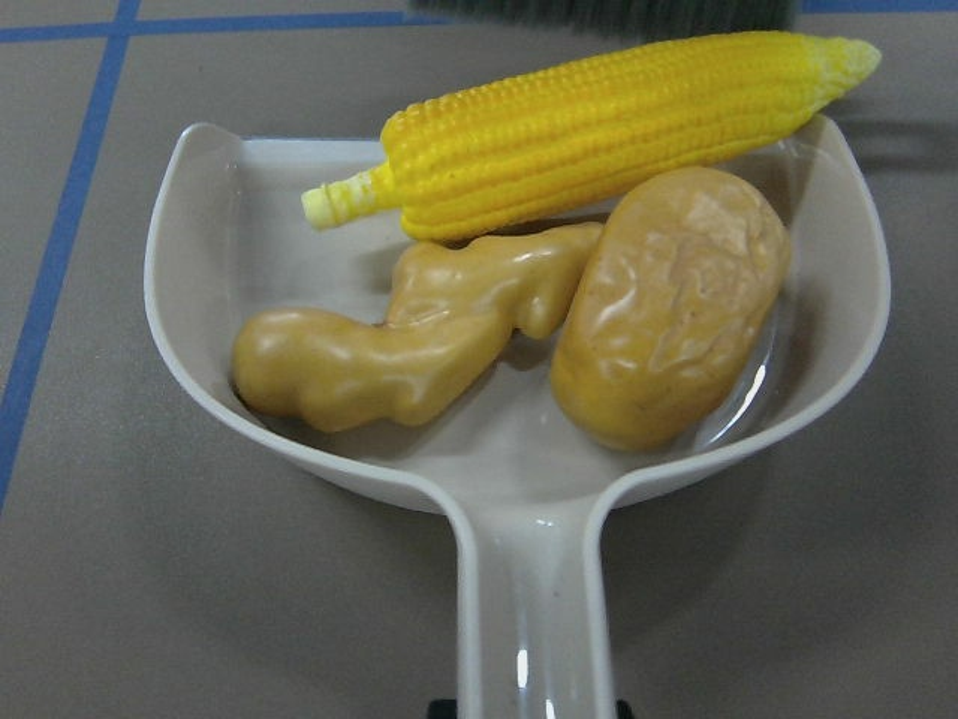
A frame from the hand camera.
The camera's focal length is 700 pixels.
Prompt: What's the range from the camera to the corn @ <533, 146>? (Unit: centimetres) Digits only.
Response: 22.0

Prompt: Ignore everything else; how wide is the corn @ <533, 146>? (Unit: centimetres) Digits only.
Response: 4.6

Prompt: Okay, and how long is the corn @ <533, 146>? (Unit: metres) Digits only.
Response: 0.209

